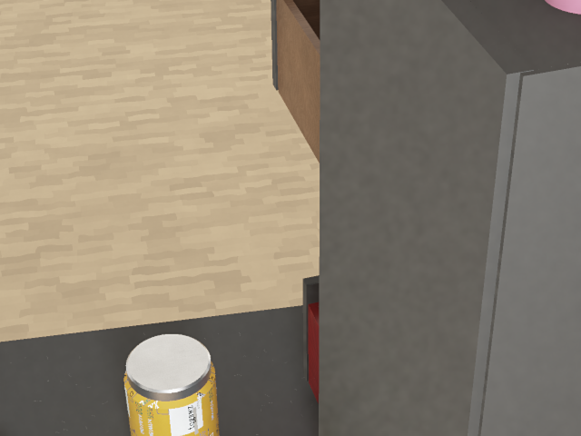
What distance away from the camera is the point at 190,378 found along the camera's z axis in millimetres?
1164

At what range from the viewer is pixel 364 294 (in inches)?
37.49

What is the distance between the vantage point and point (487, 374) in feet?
2.454

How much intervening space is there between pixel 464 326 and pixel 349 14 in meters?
0.244

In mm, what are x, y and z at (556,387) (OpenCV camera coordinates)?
(168, 107, 774)

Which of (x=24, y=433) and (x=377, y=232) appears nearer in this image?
(x=377, y=232)

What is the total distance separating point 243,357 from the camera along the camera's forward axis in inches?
54.03

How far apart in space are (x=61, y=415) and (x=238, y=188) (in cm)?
149.4

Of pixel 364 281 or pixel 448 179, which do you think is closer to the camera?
pixel 448 179

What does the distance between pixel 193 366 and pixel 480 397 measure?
18.30 inches

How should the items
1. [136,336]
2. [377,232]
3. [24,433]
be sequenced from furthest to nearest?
[136,336] > [24,433] > [377,232]

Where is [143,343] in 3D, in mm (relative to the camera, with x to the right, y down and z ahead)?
(-144, 124, 1203)

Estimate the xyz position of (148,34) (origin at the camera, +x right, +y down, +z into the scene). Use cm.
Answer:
(-38.9, -50.4, 335.2)

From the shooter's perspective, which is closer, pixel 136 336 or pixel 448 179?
pixel 448 179

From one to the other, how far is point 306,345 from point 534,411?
1.715ft

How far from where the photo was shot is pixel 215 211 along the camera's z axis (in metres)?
2.699

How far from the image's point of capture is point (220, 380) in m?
1.344

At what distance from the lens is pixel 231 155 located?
2872mm

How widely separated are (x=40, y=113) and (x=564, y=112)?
251.3 cm

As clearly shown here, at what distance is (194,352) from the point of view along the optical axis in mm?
1192

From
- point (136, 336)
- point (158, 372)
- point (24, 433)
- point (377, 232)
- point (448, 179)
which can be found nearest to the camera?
point (448, 179)

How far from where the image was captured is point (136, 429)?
1197 mm

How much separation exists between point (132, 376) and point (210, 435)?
10.5 cm
